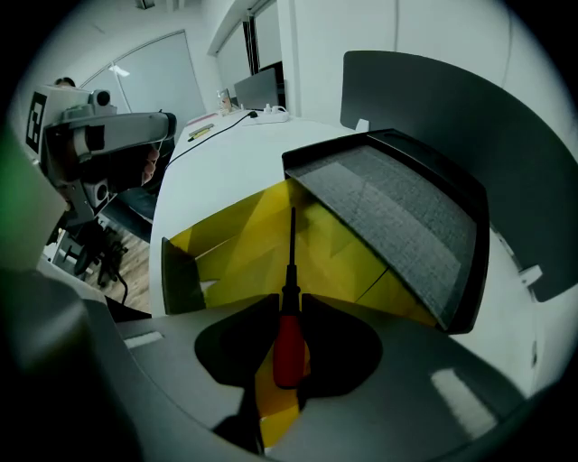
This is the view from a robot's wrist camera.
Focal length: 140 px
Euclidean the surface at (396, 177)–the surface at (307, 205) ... 11.9 cm
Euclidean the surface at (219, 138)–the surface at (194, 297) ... 58.6 cm
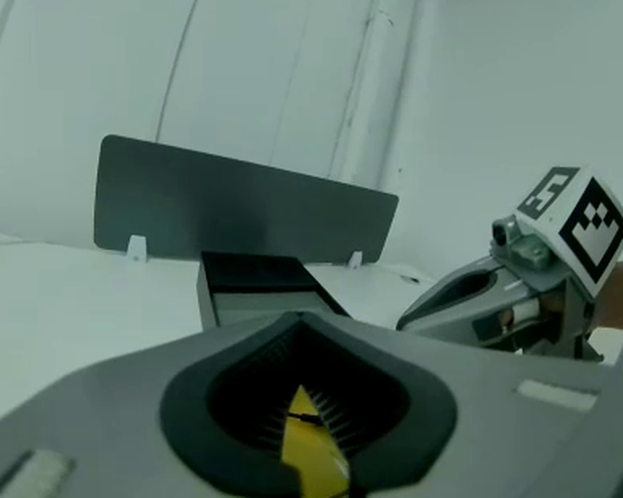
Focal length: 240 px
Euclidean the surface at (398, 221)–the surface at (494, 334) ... 85.1 cm
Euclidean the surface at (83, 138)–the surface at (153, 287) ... 38.2 cm
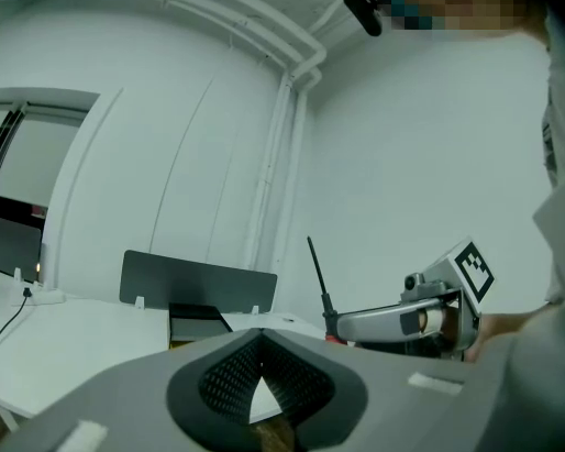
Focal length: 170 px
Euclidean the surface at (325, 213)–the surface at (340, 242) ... 24.5 cm
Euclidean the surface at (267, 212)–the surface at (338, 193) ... 50.2 cm
